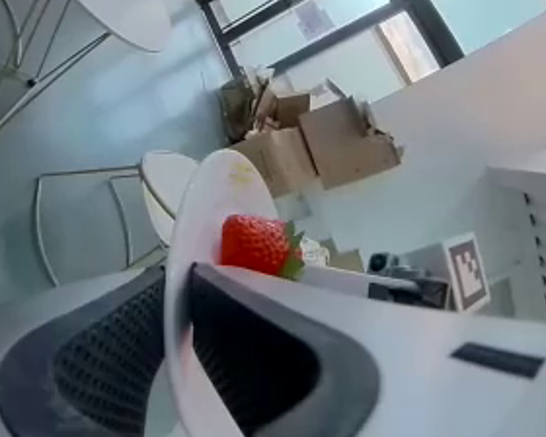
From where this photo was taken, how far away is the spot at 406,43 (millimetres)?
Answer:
3329 millimetres
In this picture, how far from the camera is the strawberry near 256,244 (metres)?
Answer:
0.152 metres
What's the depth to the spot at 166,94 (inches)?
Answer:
77.4 inches
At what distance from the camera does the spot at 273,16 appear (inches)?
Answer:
137.6 inches
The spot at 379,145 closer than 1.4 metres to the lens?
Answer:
no
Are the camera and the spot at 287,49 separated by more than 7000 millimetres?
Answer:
no
